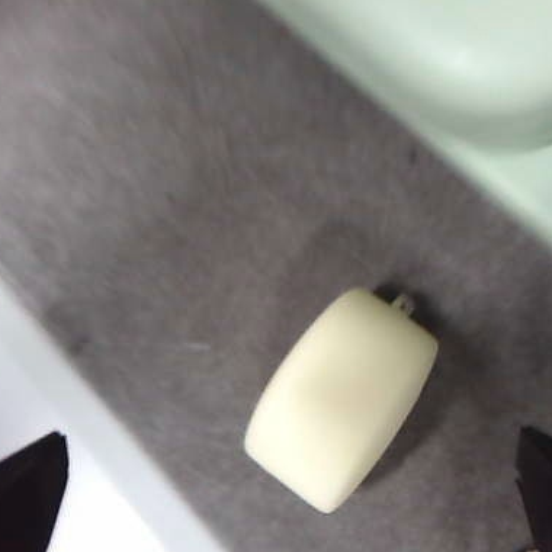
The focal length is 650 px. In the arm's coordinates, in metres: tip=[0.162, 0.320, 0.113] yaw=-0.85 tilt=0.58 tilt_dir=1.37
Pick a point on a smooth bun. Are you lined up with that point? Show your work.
Smooth bun: pixel (343, 400)
Spot straight below the gripper: (368, 421)
Error right in the image: about -0.006 m
Error up in the image: about 0.005 m
Image right, in the arm's axes = (cos(yaw), sin(yaw)) = (cos(-0.85), sin(-0.85)) = (0.660, -0.751)
Image up, in the arm's axes = (-sin(yaw), cos(yaw)) = (0.751, 0.660)
Move = error right * image right + error up * image up = -0.006 * (0.660, -0.751) + 0.005 * (0.751, 0.660) = (0.000, 0.008) m
New position = tip + move = (0.162, 0.320) + (0.000, 0.008) = (0.162, 0.328) m
Distance to move = sqrt(0.000^2 + 0.008^2) = 0.008 m
Lined up (within 0.02 m)? 0.008 < 0.02, so yes
